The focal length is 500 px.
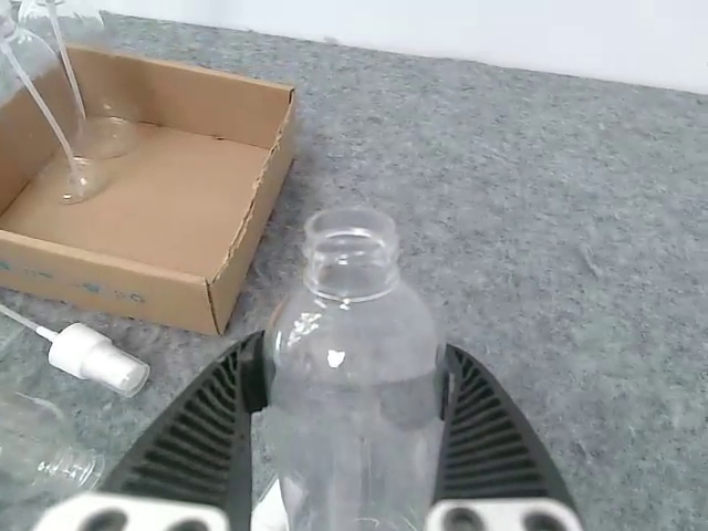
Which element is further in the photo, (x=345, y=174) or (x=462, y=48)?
(x=462, y=48)

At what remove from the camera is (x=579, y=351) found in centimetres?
26.9

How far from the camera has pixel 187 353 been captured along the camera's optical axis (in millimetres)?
257

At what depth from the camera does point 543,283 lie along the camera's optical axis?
0.956 ft

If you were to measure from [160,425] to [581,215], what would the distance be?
297 millimetres

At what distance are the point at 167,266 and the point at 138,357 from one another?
0.06 metres

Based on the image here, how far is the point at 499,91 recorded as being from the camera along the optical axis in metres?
0.39

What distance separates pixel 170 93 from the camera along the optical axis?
1.080ft

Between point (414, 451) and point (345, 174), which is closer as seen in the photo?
point (414, 451)

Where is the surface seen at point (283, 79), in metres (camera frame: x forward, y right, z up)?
(0.388, -0.062, 0.145)

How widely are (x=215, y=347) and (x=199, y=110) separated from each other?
16.8 cm

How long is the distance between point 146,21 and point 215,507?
471 mm

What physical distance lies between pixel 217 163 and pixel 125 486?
0.28m

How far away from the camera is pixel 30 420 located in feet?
0.77

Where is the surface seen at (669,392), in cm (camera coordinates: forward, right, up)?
(25.9, 15.8, -6.5)

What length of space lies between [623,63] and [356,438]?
461 millimetres

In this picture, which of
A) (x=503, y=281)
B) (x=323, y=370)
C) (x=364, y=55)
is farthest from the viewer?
(x=364, y=55)

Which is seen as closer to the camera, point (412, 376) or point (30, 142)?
point (412, 376)

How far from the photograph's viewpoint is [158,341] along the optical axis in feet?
0.85

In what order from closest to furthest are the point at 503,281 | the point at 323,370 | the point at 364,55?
the point at 323,370 → the point at 503,281 → the point at 364,55

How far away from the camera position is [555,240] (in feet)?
1.02

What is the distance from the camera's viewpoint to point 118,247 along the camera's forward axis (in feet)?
0.95

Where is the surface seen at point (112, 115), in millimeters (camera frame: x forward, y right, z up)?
(348, -175, 105)
